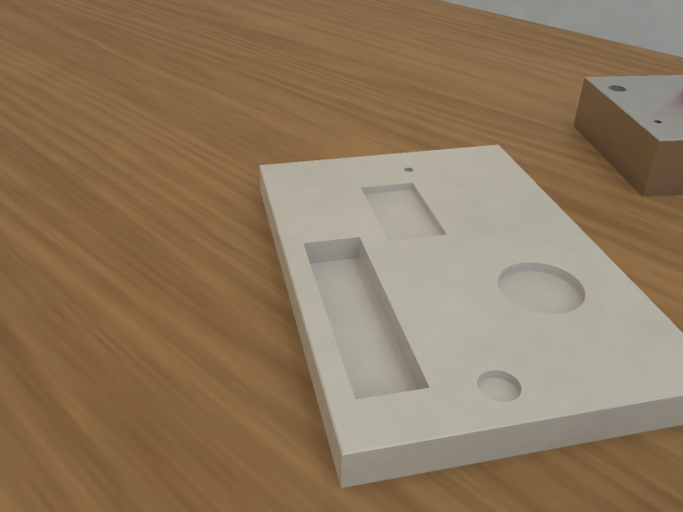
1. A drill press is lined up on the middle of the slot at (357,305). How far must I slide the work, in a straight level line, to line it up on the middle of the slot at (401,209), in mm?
71
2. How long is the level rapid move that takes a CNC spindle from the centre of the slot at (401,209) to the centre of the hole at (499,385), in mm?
109
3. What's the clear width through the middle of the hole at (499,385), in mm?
14
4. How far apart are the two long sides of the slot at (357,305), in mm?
24
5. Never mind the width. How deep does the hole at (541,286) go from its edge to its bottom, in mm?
4
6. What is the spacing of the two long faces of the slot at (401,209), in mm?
25
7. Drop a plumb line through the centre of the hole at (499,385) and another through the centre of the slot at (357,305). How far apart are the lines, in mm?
58
